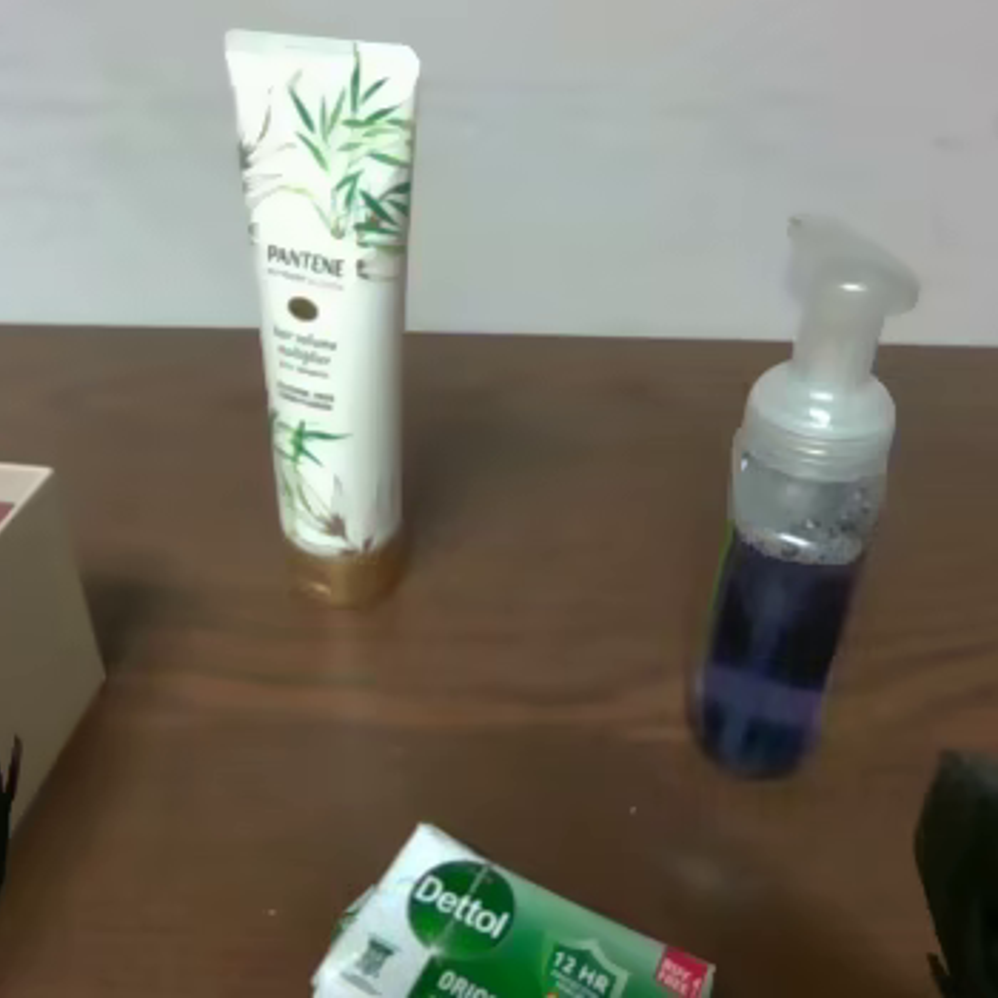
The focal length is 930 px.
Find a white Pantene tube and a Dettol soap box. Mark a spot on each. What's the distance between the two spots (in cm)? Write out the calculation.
White Pantene tube: pixel (326, 89), depth: about 28.8 cm
Dettol soap box: pixel (457, 930), depth: about 22.8 cm
Gap across the image: about 23.7 cm
Depth gap = 28.8 - 22.8 = 6.0 cm
Total distance = sqrt(gap across the image^2 + depth gap^2) = sqrt(23.7^2 + 6.0^2) = 24.4 cm
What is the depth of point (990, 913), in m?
0.084
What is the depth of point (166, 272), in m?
0.597
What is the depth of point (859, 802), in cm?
29.9
